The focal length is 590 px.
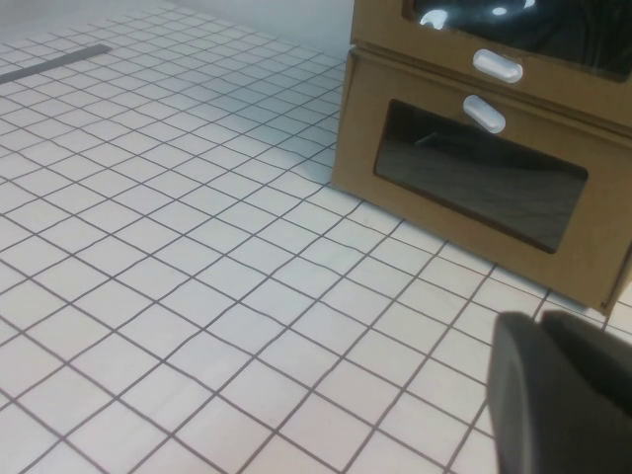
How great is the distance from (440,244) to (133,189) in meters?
0.300

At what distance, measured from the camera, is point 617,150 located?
0.420 meters

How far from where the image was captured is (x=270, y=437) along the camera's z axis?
1.181 feet

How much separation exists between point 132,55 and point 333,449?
0.738 metres

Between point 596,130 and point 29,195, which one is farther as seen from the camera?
point 29,195

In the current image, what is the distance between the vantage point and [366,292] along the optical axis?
48.2cm

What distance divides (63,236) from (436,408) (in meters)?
0.336

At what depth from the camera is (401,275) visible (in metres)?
0.505

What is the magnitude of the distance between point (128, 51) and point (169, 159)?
0.362m

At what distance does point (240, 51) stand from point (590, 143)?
0.662 meters

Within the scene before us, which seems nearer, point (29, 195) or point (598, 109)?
point (598, 109)

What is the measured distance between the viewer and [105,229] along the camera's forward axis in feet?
1.722

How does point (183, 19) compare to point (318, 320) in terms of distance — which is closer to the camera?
point (318, 320)

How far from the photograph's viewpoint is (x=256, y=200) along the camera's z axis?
58.6 centimetres

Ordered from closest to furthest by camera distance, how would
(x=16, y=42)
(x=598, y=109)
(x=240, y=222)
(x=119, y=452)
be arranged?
(x=119, y=452)
(x=598, y=109)
(x=240, y=222)
(x=16, y=42)

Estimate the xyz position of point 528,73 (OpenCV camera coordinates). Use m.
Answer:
(0.162, -0.129, 0.438)

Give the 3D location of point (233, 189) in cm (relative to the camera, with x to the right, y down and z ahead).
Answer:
(-7.4, -6.2, 60.3)

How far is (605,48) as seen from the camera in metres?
0.403

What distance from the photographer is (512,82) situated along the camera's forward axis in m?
0.447

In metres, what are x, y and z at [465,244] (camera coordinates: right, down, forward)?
(0.142, -0.005, 0.533)

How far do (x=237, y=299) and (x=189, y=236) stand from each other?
96 mm

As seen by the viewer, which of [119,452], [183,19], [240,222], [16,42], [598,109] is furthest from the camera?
[183,19]

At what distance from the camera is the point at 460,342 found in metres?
0.443
